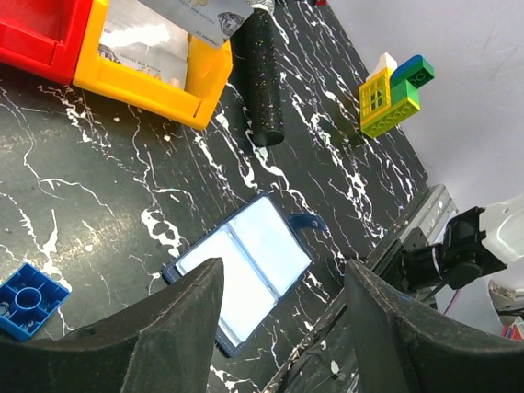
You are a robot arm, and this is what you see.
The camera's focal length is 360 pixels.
- Turned upside down, would this picture show the tiny blue cube at column 31, row 296 on the gripper's right?
- Yes
- Which way does the white credit card at column 211, row 20 slide in the picture if it's pulled away from the tiny blue cube at column 31, row 296, right or left?
- Right
- Moving your eyes downward from the top of the picture, which do you hit first: the white credit card at column 211, row 20 or the tiny blue cube at column 31, row 296?
- The white credit card
- If the gripper slid straight sideways into the white credit card at column 211, row 20, which side of the white credit card at column 211, row 20, as the camera sees it, would not take the hit, right or left?
- Left
